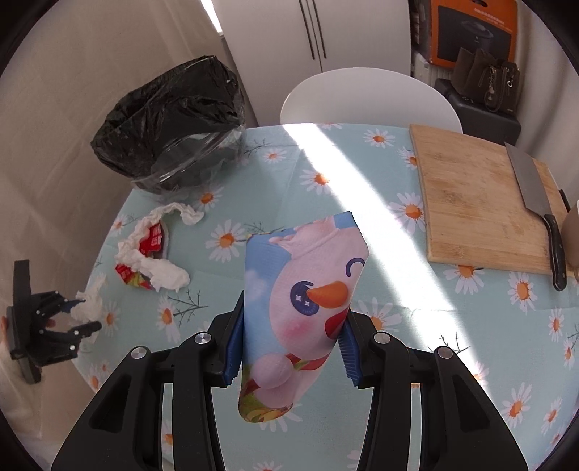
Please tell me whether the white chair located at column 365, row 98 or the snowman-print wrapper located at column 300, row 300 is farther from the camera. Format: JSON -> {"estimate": "white chair"}
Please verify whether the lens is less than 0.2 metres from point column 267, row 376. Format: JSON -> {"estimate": true}
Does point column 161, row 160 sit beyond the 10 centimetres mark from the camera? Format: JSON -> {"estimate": true}
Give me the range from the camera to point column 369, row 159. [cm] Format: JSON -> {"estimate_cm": 30.5}
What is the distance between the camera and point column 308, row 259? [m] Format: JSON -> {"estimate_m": 0.092}
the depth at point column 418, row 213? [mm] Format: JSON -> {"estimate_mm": 245}
